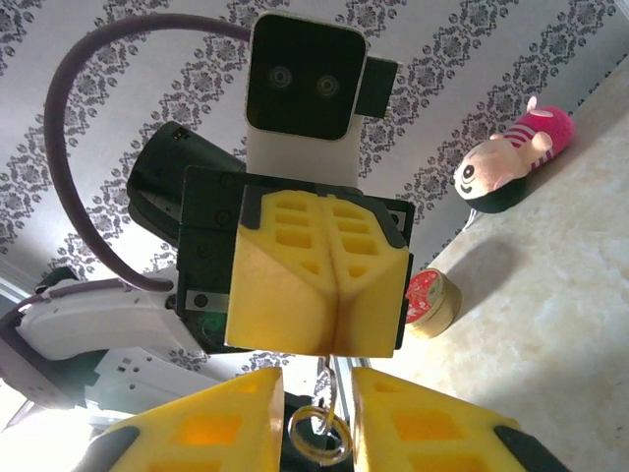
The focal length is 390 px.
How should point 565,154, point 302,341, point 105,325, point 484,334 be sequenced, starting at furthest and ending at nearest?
point 565,154, point 484,334, point 105,325, point 302,341

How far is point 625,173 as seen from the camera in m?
0.444

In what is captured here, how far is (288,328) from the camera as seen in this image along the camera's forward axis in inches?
3.65

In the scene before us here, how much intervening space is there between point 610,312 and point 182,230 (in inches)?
15.49

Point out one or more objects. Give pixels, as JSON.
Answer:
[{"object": "thin brassy wire ring", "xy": [313, 425]}]

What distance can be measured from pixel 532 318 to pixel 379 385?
41.4 cm

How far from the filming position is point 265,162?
0.167 m

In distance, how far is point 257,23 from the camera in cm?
13.9

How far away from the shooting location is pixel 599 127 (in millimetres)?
529

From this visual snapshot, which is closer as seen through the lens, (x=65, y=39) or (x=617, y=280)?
(x=617, y=280)

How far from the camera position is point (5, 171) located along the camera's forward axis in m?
0.624

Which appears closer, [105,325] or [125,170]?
[105,325]

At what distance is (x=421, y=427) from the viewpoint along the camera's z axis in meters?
0.071

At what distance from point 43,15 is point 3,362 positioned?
499 mm

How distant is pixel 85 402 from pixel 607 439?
0.472 metres

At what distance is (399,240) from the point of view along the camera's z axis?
12.0cm

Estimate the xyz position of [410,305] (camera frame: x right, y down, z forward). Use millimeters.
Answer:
(138, 94, 556)

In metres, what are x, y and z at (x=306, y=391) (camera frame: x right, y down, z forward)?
(-0.017, 0.305, 0.775)
